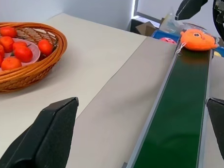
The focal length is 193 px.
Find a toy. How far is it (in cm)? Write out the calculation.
Position in the image: (196, 39)
Endpoints: (180, 39), (215, 39)
Apparent size = 215 - 180 = 35 px
Real size ~ 9.2 cm
Depth = focal length * real size / apparent size = 193 * 9.2 / 35 = 50.7 cm
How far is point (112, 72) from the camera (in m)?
0.50
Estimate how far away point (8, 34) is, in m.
0.48
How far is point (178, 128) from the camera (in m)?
0.29
